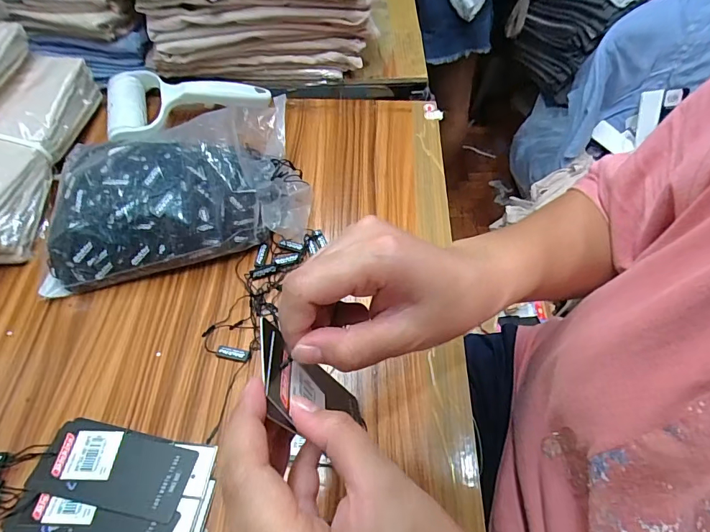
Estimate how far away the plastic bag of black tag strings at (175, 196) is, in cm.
41.2
